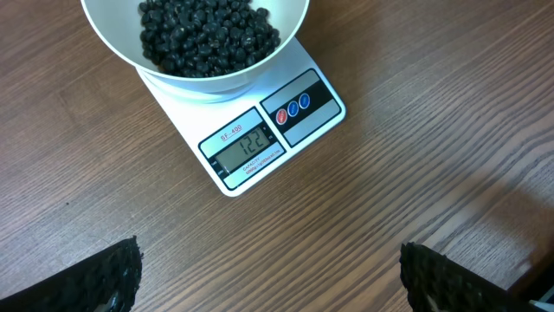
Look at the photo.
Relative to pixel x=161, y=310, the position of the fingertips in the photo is higher.
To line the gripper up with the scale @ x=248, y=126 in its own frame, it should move 28 mm to the left and 21 mm down.
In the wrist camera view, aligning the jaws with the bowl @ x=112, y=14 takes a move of 129 mm to the left and 77 mm up.
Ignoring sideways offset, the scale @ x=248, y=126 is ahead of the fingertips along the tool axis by 187 mm.
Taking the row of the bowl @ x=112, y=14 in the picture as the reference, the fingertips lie below it.
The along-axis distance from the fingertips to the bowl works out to 174 mm.
